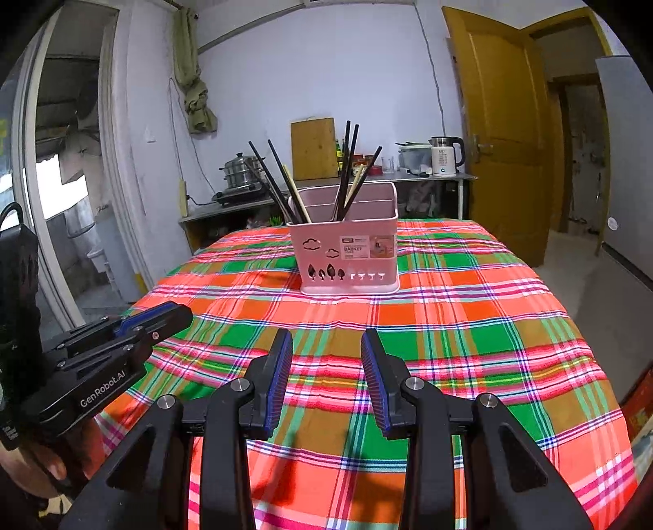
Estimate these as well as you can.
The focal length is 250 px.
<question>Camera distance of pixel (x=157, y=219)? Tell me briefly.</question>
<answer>Pixel (x=157, y=219) sits about 122.4 centimetres away.</answer>
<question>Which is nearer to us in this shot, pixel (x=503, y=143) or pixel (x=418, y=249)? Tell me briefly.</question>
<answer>I'd say pixel (x=418, y=249).</answer>
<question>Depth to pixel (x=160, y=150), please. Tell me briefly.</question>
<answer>Close to 116.0 centimetres.</answer>
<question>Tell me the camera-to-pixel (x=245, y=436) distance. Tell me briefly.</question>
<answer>Looks like 6.3 centimetres.</answer>
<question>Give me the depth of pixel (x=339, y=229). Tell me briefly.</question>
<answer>That's 31.6 centimetres.</answer>
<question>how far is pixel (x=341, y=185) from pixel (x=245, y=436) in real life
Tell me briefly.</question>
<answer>~27.7 centimetres</answer>
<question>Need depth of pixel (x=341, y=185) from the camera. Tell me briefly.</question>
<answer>Roughly 28.8 centimetres.</answer>
